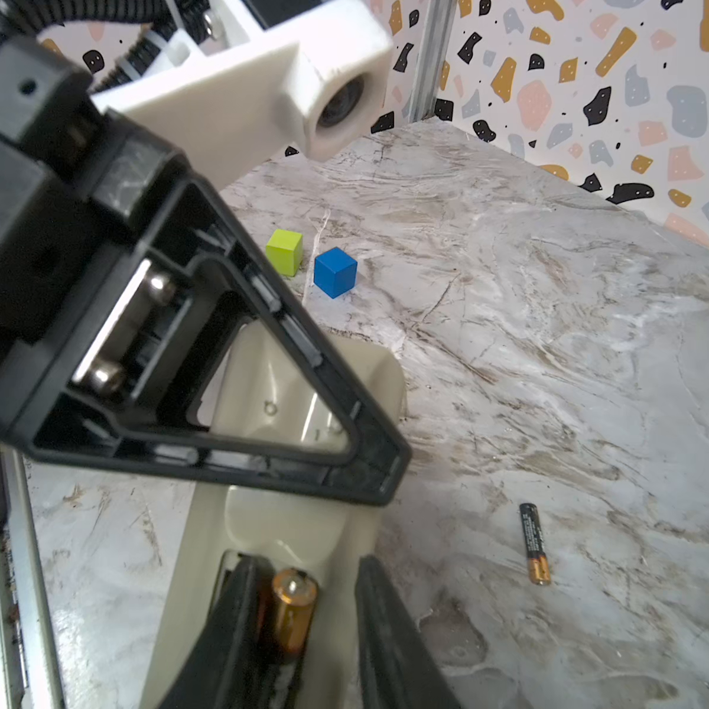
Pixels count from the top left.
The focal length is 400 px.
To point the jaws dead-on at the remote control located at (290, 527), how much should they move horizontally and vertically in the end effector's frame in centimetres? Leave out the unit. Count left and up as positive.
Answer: [0.3, 0.8]
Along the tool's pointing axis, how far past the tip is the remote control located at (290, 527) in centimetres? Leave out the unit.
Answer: 0.7
